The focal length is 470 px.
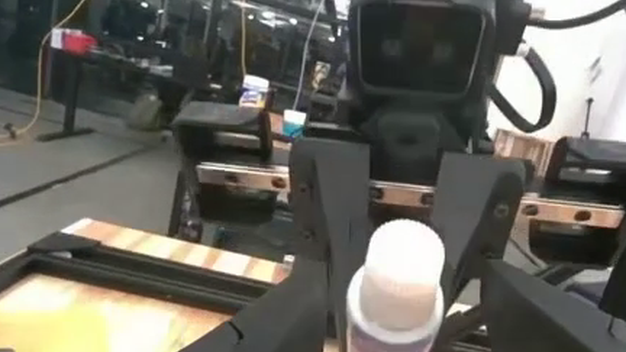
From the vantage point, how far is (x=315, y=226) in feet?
0.582

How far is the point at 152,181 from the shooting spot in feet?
12.149

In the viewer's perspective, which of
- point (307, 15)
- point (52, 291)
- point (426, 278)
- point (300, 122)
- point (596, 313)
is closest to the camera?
point (596, 313)

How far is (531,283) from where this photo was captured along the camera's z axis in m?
0.086

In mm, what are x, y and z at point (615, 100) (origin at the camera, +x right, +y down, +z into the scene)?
(2769, -697, 4023)

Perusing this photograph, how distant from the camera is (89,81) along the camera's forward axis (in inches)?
185.21

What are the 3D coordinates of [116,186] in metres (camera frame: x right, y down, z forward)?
(-1.366, 0.076, 3.467)

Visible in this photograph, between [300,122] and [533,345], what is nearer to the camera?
[533,345]

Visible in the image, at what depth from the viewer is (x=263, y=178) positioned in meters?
0.198

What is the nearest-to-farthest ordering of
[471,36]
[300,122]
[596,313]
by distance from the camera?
[596,313]
[471,36]
[300,122]

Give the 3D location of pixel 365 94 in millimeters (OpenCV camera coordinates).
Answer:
(22, -33, 190)

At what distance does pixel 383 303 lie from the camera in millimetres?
96

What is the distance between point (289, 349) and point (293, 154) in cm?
11.0

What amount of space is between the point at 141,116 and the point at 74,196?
1747mm

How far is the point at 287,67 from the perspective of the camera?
4.319 m

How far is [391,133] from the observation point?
0.187m

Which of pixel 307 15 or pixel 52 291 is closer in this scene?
pixel 52 291

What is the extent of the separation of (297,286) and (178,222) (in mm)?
2440

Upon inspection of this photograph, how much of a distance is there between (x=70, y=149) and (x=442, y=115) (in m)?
4.302

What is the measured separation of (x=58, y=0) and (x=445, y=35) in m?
5.126

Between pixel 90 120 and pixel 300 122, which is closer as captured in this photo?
pixel 300 122

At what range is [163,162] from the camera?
426.0cm

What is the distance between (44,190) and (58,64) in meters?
1.857
